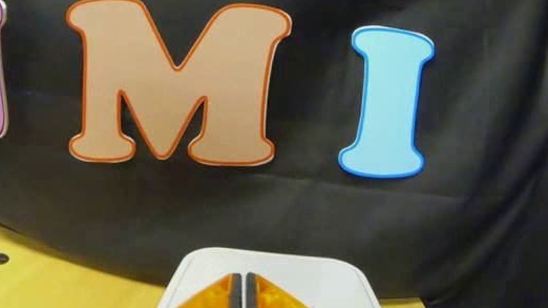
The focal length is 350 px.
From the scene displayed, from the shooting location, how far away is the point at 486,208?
0.620 meters

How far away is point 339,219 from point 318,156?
14.1cm

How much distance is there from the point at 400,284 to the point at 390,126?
0.392 metres

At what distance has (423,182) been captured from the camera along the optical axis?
0.597 m

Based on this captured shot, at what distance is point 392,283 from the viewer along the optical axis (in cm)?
64.8

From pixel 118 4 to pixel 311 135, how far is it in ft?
1.328

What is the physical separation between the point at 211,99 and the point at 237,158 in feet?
0.394

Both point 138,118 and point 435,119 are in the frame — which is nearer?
point 138,118

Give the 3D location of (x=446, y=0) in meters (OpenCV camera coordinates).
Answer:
(0.361, -0.345, 0.554)

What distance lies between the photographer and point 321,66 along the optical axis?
0.552 meters

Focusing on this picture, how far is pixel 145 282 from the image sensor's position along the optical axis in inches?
25.53

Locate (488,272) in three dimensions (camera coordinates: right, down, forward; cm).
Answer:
(54.8, 35.1, 67.6)

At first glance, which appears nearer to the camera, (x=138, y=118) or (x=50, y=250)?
(x=138, y=118)

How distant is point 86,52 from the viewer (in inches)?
17.65

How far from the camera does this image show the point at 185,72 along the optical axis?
498 millimetres

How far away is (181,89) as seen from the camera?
0.507 metres

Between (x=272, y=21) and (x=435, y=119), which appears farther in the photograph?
(x=435, y=119)
